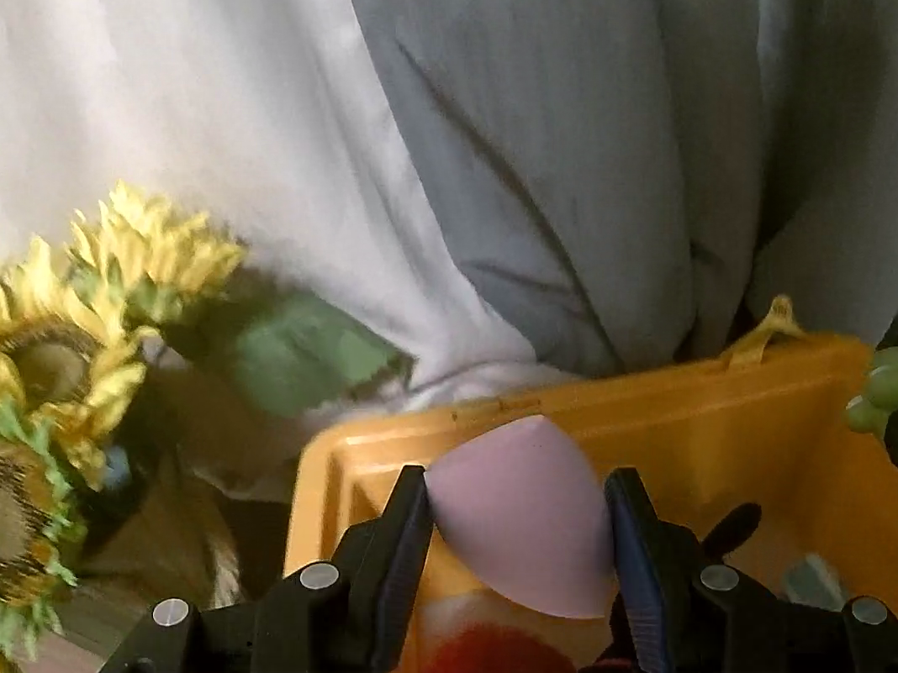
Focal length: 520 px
Which has more distance from the camera: the yellow bin or the pink teardrop-shaped sponge @ (517,500)? Tell me briefly.
Answer: That's the yellow bin.
Does the pink teardrop-shaped sponge @ (517,500) measure wider than 21 mm across? Return a boolean.
Answer: true
Taking depth into account, what's the distance between the yellow bin @ (714,436) and the pink teardrop-shaped sponge @ (517,500)? Tell me briefly.
Answer: Somewhere around 173 mm.
